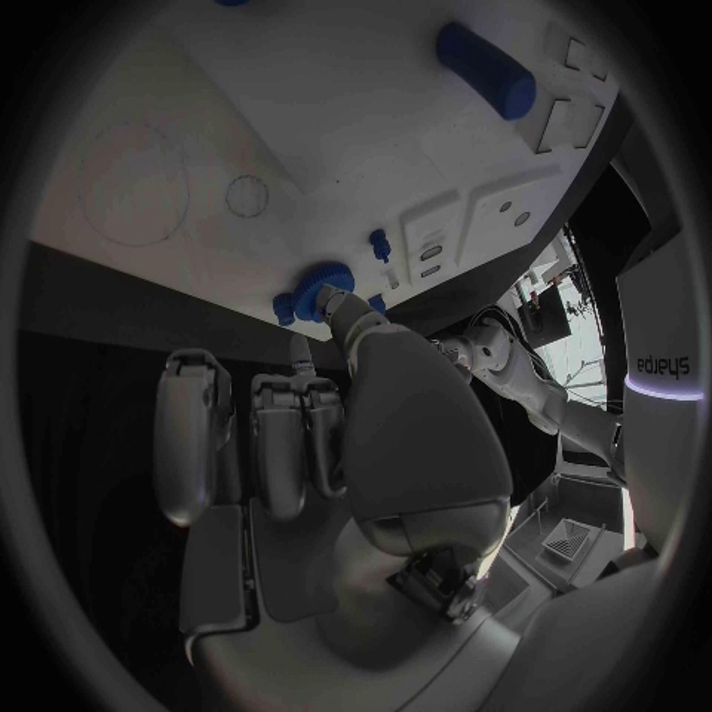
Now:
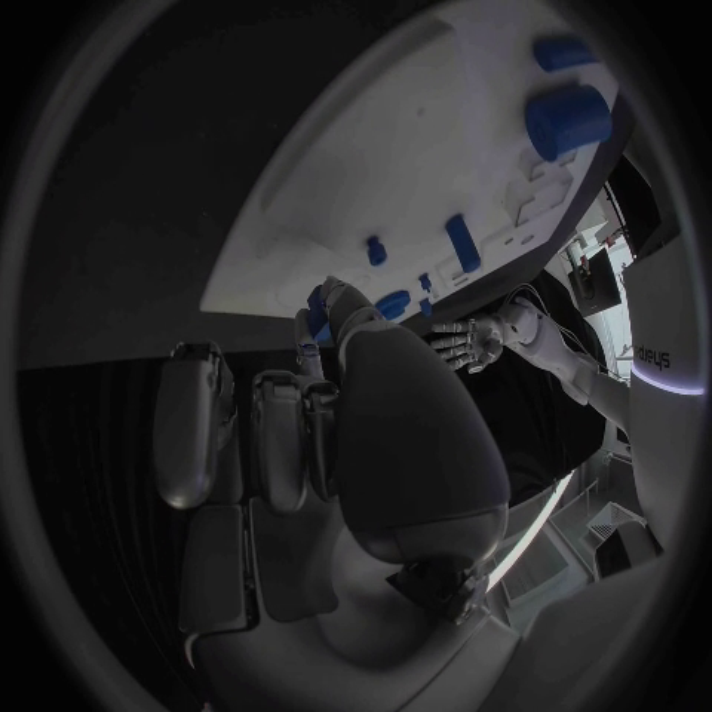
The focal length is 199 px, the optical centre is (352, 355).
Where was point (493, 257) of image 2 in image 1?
[477, 240]
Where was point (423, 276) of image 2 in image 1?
[377, 235]
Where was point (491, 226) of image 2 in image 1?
[492, 163]
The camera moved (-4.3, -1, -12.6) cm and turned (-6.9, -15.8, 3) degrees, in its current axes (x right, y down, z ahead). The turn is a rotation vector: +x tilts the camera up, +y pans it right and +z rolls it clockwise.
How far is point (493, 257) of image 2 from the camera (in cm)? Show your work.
Match in image 1: (477, 240)
Lens distortion: too large to triangulate
Estimated depth ~ 25.0 cm
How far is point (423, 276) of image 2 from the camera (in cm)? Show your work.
Match in image 1: (377, 235)
Lens distortion: too large to triangulate
Estimated depth ~ 25.2 cm
